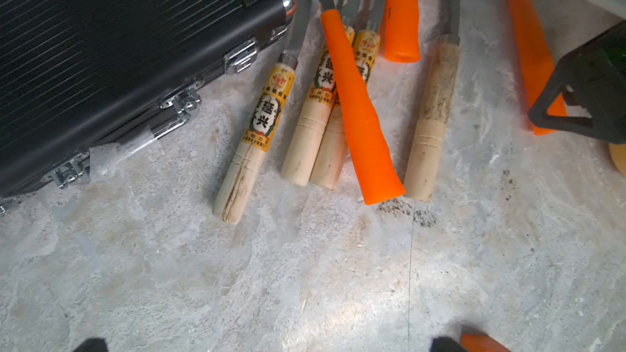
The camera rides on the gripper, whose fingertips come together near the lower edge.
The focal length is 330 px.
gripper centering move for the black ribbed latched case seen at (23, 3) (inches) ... left 5.9; up 3.2
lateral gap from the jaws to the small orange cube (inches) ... right 7.4
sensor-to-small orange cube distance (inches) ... 11.1
